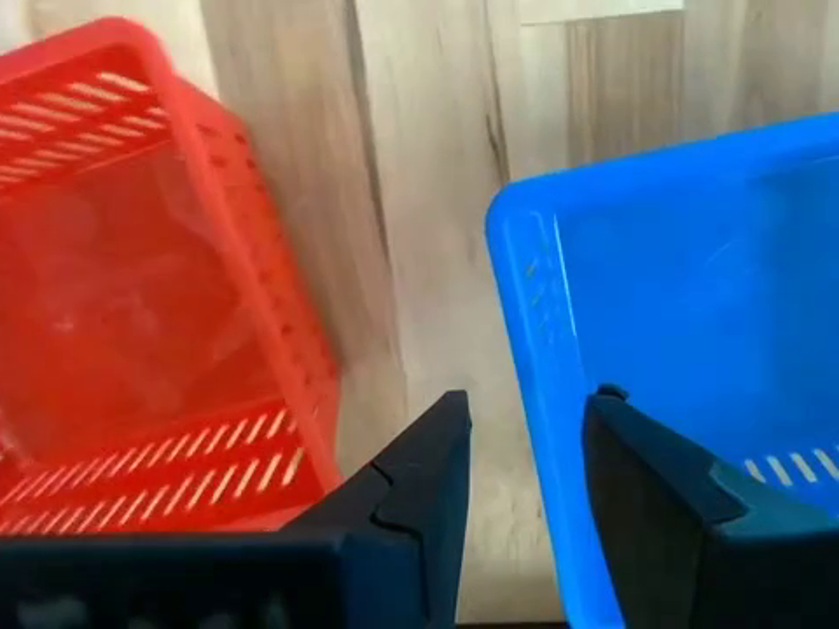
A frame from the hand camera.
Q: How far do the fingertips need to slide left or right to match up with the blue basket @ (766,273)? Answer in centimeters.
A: Maybe 7.7 cm right.
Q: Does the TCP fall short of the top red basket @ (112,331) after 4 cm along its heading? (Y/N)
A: Y
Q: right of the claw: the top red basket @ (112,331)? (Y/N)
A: N
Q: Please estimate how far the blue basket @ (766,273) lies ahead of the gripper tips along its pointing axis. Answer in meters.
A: 0.068 m forward.
